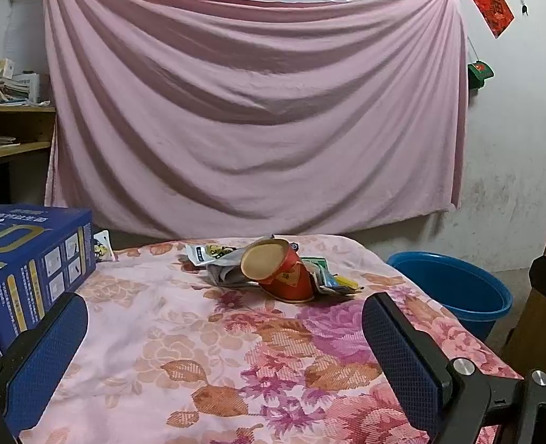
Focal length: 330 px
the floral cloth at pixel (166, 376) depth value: 20 cm
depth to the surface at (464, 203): 154 cm
